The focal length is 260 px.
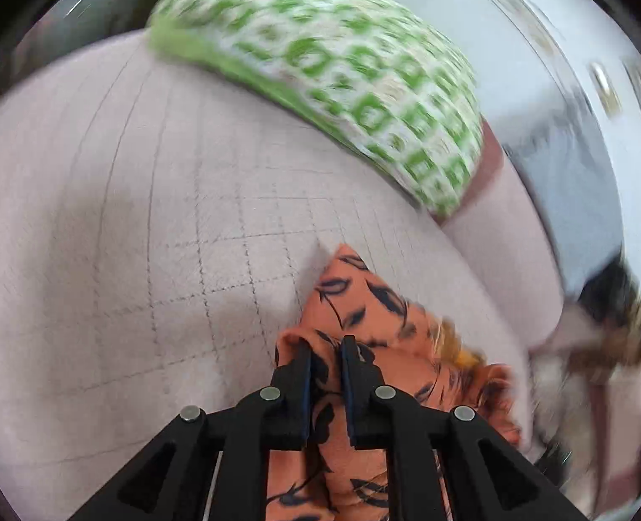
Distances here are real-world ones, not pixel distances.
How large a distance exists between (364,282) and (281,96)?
9.32 inches

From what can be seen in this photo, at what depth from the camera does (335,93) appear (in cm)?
24.1

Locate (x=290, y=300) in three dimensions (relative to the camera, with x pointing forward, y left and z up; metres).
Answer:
(0.188, 0.022, -0.029)

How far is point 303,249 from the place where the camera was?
0.711ft

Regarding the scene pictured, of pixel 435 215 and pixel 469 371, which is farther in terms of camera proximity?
pixel 435 215

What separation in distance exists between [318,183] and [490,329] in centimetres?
48.2

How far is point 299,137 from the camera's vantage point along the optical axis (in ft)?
0.92

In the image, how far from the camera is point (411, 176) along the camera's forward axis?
32.8 centimetres

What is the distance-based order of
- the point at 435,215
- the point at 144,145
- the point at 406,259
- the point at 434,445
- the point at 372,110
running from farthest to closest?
the point at 435,215
the point at 406,259
the point at 372,110
the point at 144,145
the point at 434,445

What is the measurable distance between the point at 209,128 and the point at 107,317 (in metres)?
0.18

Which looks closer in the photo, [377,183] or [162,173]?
[162,173]

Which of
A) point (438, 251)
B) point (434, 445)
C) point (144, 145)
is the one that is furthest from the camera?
point (438, 251)

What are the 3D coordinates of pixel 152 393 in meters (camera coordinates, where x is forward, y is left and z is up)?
(0.103, 0.090, -0.069)

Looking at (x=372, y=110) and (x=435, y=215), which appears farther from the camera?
(x=435, y=215)

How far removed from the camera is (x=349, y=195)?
29.4 centimetres

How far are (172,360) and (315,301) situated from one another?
0.09m

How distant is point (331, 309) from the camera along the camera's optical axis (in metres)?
0.15

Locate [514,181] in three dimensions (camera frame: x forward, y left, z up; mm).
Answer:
(453, -442, 191)

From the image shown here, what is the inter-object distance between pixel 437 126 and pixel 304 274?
0.836 feet

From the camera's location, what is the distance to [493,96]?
0.49 m

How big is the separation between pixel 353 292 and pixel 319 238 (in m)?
0.08

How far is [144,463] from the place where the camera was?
0.04 metres

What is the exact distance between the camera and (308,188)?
0.25 meters
